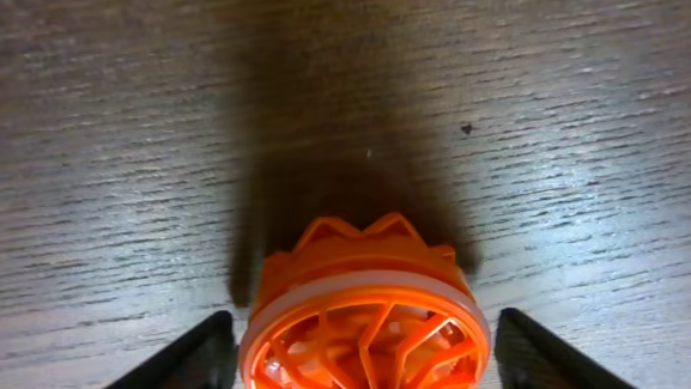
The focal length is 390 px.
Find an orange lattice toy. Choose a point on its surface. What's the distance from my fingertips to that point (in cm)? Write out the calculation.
Where the fingertips would meet: pixel (368, 331), depth ≈ 9.5 cm
Orange lattice toy: pixel (367, 334), depth ≈ 7.3 cm
Ahead = object depth - fingertip depth = 7.3 - 9.5 = -2.2 cm
Right of the fingertips ≈ 0.0 cm
Down from the fingertips ≈ -0.7 cm
Distance = √(ahead² + right² + down²) = √((-2.2)² + 0.0² + (-0.7)²) = 2.3 cm
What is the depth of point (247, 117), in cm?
7.4
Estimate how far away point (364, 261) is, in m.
0.073
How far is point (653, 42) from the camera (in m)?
0.071
